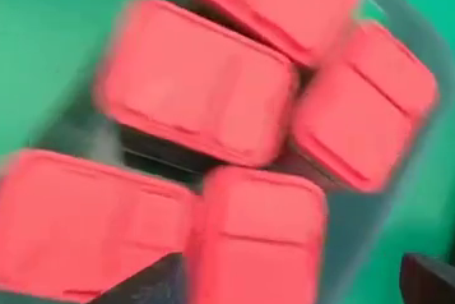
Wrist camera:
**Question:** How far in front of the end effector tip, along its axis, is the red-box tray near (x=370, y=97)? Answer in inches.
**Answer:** 3.4 in

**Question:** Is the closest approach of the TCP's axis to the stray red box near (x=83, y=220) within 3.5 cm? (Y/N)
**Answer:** N

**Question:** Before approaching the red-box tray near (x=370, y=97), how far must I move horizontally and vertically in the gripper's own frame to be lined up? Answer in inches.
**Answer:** 1.4 in right, 1.4 in up

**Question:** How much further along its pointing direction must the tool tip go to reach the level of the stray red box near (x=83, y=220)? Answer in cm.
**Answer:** 3.2 cm

